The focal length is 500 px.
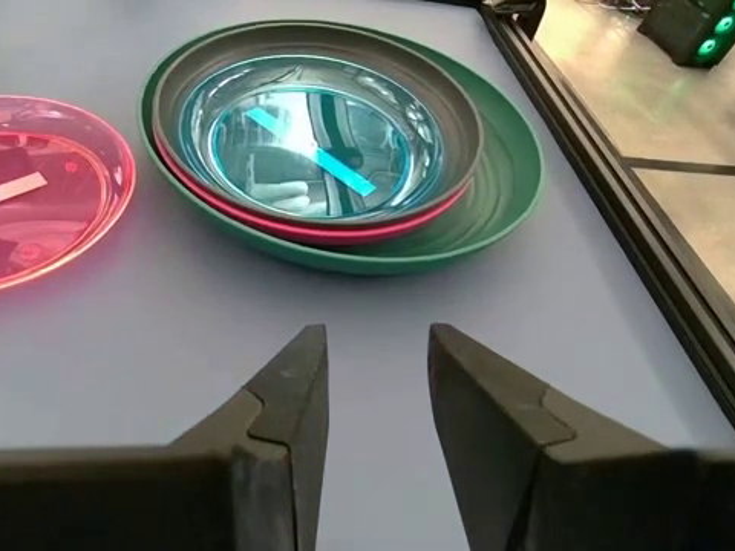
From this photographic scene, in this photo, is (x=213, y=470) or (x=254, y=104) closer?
(x=213, y=470)

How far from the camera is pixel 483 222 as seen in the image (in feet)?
1.00

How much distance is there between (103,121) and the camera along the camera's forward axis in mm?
289

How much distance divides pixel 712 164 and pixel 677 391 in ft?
7.46

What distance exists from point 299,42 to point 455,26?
236 millimetres

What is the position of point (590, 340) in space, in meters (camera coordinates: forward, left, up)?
(0.295, -0.126, -0.037)

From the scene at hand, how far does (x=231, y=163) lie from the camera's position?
0.29m

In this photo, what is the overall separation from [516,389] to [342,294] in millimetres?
203

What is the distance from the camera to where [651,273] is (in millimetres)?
331

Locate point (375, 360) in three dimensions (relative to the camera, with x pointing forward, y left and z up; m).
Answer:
(0.255, -0.004, -0.043)

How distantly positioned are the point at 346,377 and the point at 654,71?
303.0cm

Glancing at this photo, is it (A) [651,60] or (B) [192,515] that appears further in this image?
(A) [651,60]

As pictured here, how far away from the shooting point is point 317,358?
0.09 m

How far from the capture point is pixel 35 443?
192 mm

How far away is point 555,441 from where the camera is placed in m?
0.06

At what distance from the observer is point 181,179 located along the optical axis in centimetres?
25.6

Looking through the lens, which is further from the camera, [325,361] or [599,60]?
[599,60]

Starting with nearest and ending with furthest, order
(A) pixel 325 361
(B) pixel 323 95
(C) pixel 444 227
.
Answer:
(A) pixel 325 361, (C) pixel 444 227, (B) pixel 323 95

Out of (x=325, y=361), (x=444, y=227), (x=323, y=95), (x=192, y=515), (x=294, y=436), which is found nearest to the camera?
(x=192, y=515)

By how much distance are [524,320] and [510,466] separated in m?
0.23

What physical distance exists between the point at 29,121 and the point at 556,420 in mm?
332

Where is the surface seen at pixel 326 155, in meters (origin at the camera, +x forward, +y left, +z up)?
(0.318, 0.027, 0.076)

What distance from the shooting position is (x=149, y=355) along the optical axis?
0.23 m
